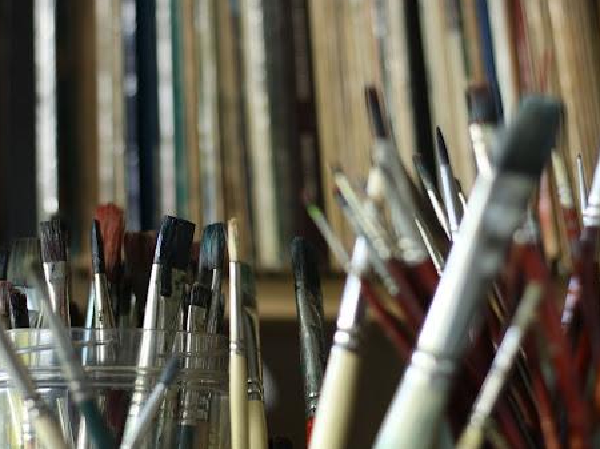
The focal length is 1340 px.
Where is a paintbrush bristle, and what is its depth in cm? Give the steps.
Location: (530, 136)
Edge pixels: (511, 171), (551, 97)
Span in pixels = √((551 - 511)² + (171 - 97)²) = 84 px
True span ≈ 2.2 cm
Distance from the camera = focal length × true span / span in pixels = 1340 × 2.2 / 84 = 35.1 cm
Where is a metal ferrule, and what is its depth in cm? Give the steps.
Location: (474, 261)
Edge pixels: (434, 353), (512, 173)
Span in pixels = √((512 - 434)² + (353 - 173)²) = 196 px
True span ≈ 5.3 cm
Distance from the camera = focal length × true span / span in pixels = 1340 × 5.3 / 196 = 36.2 cm
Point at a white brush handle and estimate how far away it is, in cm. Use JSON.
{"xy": [336, 401], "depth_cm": 40.8}
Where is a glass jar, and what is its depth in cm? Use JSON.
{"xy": [108, 385], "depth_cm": 47.8}
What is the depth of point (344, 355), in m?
0.412
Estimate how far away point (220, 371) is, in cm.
50.0
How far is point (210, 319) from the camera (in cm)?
50.7
